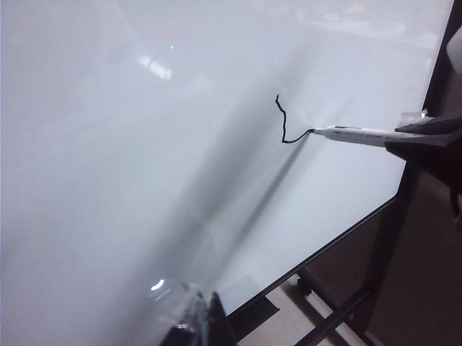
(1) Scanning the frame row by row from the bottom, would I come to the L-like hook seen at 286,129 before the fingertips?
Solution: No.
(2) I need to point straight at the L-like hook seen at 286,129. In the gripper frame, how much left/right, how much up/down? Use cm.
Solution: Shift 5.8 cm to the right and 4.4 cm down.
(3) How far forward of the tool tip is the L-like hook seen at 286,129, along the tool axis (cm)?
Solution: About 25.4 cm along the axis.
